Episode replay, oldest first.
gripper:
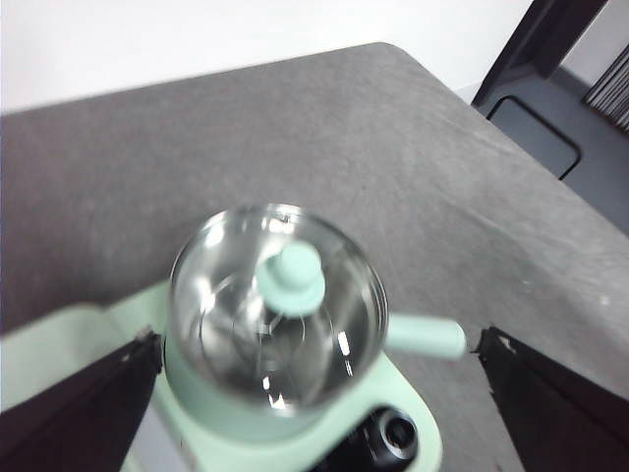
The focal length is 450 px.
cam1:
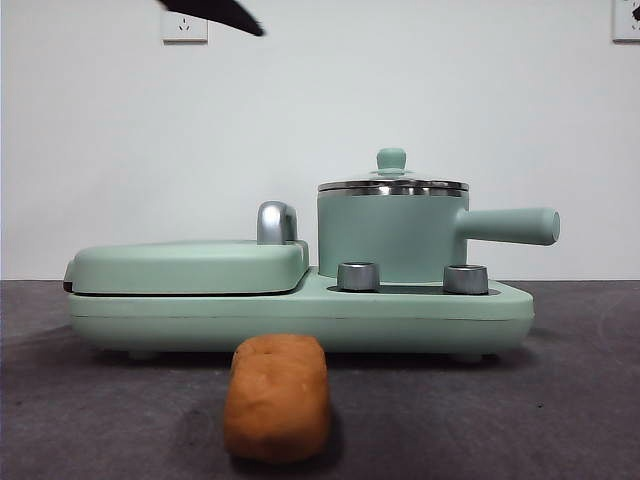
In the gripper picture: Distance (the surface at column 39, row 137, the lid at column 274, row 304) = 400 mm
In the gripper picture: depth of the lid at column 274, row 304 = 292 mm
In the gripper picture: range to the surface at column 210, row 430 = 325 mm
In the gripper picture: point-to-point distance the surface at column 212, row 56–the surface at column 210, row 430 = 537 mm
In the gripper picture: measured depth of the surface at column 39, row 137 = 514 mm
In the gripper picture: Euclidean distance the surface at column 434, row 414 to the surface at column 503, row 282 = 227 mm
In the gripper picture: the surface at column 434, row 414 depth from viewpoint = 457 mm
